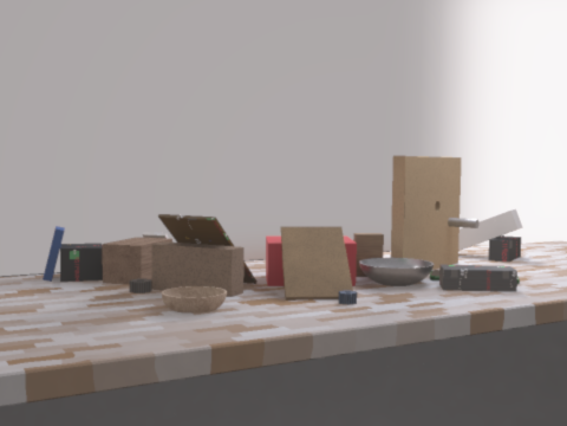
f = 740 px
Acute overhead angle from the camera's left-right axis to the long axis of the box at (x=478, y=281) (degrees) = 6
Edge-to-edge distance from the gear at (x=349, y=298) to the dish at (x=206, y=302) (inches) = 5.9
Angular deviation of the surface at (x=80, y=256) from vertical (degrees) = 0
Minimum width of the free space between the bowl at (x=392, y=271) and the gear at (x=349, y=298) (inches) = 4.3
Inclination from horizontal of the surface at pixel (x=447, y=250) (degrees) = 90
